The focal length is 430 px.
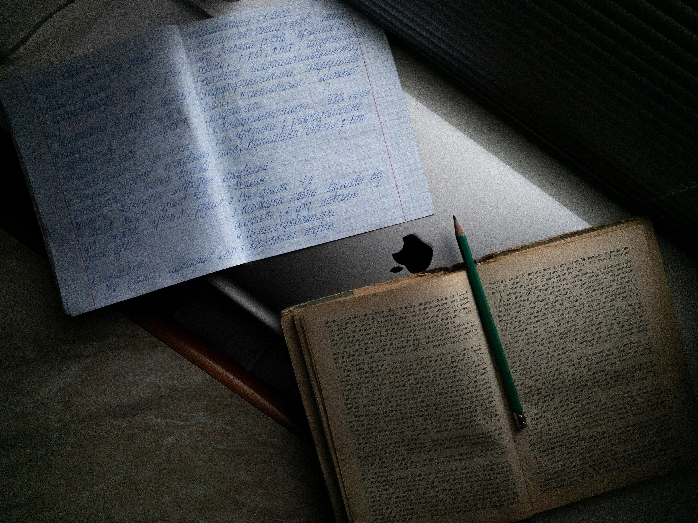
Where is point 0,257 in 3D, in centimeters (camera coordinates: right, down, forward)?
(-38, 0, 48)

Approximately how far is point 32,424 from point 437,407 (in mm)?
431

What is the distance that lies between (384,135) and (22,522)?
564 mm

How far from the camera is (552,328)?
441 millimetres

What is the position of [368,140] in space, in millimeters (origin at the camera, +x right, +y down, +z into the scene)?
(21, -131, 470)

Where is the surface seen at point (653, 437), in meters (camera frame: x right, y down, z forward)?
(0.31, 0.18, 0.44)

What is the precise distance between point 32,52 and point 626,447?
2.47 feet

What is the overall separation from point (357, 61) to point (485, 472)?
45 cm

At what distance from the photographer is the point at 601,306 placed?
44cm

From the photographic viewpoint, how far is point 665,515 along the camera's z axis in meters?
0.44

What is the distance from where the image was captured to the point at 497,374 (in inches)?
17.1

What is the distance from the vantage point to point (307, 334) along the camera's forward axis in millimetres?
440

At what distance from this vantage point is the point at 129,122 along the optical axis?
0.46 m

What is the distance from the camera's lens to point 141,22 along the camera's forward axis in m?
0.46

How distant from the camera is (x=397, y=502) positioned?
1.45 feet

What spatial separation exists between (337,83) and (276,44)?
8 cm

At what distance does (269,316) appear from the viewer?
0.46 meters

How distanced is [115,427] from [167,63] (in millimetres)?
395
